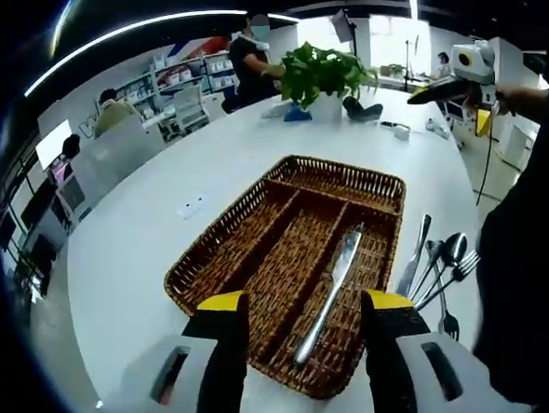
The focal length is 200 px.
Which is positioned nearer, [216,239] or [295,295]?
[295,295]

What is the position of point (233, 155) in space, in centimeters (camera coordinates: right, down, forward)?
(-13.1, -15.8, 59.2)

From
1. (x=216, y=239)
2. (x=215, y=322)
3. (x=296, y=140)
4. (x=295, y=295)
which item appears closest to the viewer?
(x=215, y=322)

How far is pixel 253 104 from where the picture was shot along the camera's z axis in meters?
1.194

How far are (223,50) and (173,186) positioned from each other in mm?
5345

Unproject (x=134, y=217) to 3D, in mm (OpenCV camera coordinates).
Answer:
(-399, 29, 453)

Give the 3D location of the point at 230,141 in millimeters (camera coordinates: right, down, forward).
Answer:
(-170, -243, 700)

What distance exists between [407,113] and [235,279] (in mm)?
1040

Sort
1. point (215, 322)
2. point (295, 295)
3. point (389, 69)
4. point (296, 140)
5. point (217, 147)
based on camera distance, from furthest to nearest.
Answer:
point (389, 69) > point (217, 147) > point (296, 140) > point (295, 295) > point (215, 322)

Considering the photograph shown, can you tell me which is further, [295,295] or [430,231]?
[430,231]

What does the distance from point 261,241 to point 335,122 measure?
0.609 metres

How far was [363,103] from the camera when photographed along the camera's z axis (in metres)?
0.897

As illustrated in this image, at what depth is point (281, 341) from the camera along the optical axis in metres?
0.189

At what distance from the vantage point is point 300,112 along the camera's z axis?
740mm

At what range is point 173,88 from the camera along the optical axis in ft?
12.115

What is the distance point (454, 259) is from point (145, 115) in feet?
17.927

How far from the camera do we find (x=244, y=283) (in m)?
0.254

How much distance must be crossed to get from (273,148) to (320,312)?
1.575 feet

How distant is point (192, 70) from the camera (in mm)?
2706

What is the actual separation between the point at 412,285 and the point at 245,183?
0.395 meters

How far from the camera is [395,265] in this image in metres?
0.234

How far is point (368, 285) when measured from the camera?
220 mm
